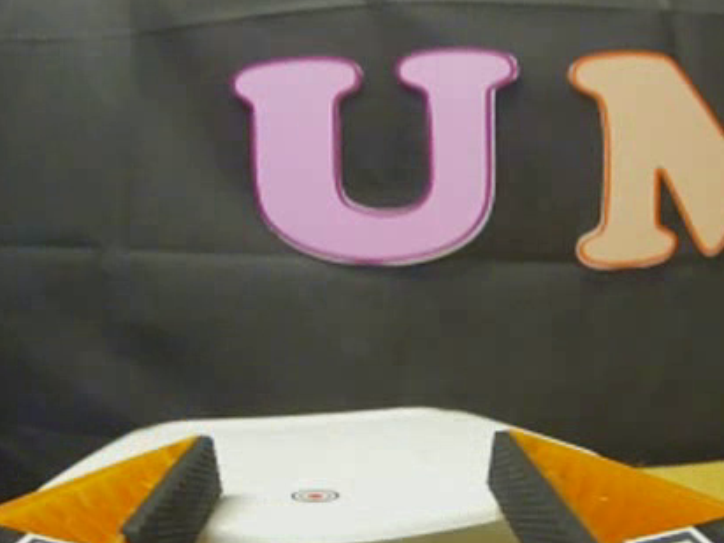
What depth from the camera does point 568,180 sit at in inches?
21.67

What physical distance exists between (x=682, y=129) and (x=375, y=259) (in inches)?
15.00

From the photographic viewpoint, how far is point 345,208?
611 mm

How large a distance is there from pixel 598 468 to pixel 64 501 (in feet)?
0.414

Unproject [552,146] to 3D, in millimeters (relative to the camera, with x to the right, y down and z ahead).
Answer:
(202, -146, 545)

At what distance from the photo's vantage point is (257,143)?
2.014 feet

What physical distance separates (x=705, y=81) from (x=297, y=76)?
46.5 centimetres

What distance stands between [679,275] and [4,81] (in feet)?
3.034

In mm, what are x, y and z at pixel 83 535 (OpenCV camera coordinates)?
(-55, 62, 90)

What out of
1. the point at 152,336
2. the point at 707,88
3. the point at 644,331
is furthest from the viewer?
the point at 152,336

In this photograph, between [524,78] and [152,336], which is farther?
[152,336]

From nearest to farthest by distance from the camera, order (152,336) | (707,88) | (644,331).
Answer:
(707,88)
(644,331)
(152,336)

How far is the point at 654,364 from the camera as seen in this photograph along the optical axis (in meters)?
0.585

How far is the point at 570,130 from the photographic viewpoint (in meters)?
0.536

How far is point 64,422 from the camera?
70.9 cm

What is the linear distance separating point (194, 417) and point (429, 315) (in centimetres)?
35.4

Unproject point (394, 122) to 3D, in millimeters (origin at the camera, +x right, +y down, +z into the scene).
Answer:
(36, -183, 578)

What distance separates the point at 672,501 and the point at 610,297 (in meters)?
0.521

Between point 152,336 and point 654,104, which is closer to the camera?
point 654,104

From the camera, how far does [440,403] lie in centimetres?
65.6

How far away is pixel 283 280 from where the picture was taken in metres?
0.642

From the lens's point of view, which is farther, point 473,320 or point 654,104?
point 473,320

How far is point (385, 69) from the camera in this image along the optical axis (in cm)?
56.8
